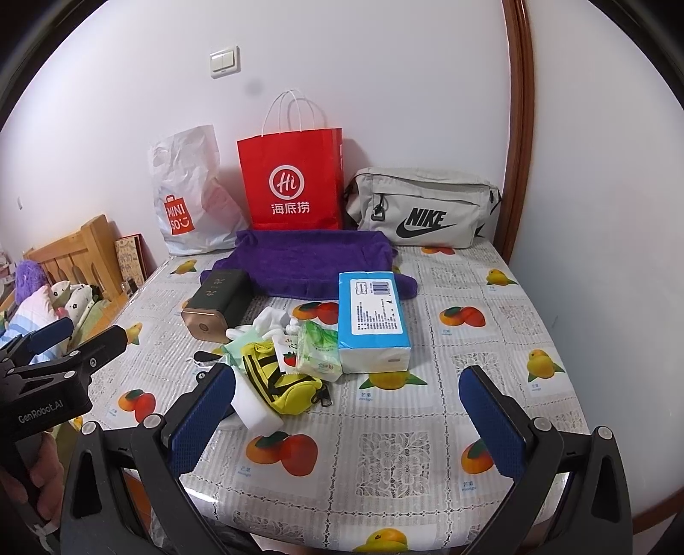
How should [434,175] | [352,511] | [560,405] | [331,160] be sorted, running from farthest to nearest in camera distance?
[434,175], [331,160], [560,405], [352,511]

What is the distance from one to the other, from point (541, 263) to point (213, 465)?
79.1cm

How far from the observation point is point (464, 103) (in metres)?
0.516

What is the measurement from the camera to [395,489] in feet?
0.687

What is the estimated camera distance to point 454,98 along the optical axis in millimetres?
513

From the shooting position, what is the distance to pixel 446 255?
22.83 inches

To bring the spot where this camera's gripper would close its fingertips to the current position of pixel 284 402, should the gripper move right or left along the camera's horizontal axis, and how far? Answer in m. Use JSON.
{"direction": "left", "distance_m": 0.072}

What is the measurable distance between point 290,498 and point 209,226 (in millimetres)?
579

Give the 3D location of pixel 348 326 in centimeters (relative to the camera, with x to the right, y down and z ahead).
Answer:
(0.1, 4.6, 33.1)

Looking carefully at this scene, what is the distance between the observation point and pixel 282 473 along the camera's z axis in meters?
0.227

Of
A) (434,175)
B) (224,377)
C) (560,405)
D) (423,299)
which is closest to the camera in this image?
(224,377)

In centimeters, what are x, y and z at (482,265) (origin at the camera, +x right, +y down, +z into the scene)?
(30.9, -5.6, 54.7)

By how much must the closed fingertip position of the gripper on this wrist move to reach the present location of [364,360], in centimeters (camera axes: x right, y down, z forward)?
(2.0, 5.1, 18.9)

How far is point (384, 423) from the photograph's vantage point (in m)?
0.276

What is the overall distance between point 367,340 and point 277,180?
43.8 centimetres

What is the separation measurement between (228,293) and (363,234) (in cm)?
33.7

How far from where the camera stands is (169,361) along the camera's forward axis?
13.41 inches

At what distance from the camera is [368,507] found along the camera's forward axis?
195mm

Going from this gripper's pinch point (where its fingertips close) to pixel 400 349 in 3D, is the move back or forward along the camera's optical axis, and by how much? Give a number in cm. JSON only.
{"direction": "forward", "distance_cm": 17.7}

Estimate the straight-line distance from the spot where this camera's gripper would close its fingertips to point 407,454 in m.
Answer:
0.191

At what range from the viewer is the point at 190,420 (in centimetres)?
6.7

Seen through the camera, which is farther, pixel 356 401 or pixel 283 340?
pixel 283 340

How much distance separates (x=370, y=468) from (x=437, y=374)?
0.513 ft

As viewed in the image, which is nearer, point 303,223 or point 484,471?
point 484,471

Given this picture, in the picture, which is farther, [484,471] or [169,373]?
[169,373]

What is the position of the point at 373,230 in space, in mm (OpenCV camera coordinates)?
(61, -139, 604)

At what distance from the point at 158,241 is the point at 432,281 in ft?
3.057
